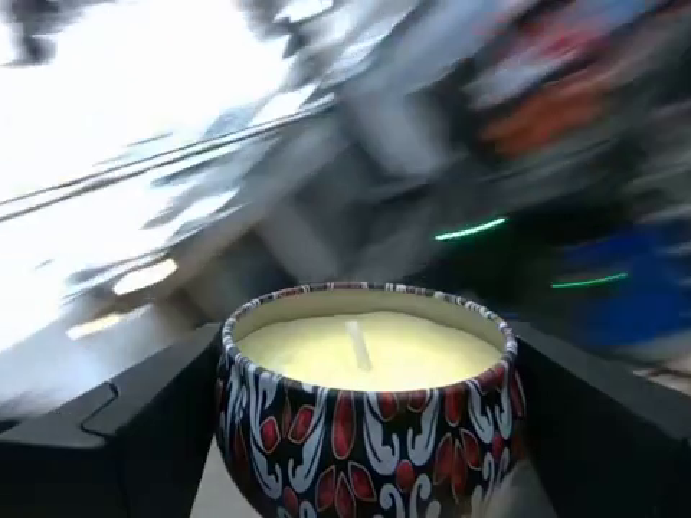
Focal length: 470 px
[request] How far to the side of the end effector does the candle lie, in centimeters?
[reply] right 1.3 cm
